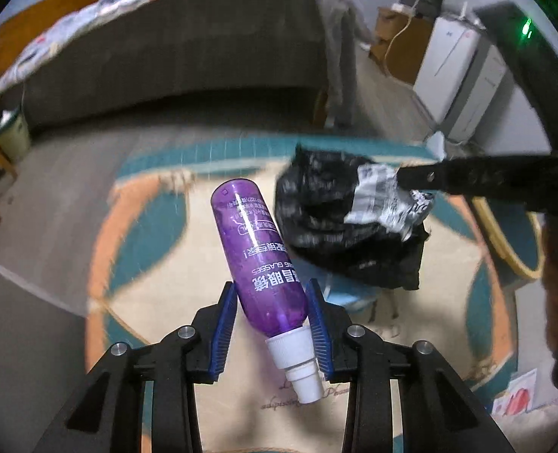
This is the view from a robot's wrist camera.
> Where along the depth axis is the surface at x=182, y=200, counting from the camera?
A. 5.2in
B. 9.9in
B. 9.9in
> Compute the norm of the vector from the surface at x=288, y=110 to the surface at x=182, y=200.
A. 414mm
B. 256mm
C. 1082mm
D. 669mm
D. 669mm
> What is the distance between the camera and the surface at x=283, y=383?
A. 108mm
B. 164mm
B. 164mm
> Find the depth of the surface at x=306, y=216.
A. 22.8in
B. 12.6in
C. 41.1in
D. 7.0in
D. 7.0in
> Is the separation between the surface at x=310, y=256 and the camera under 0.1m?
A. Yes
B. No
B. No
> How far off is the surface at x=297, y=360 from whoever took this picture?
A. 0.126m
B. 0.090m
B. 0.090m
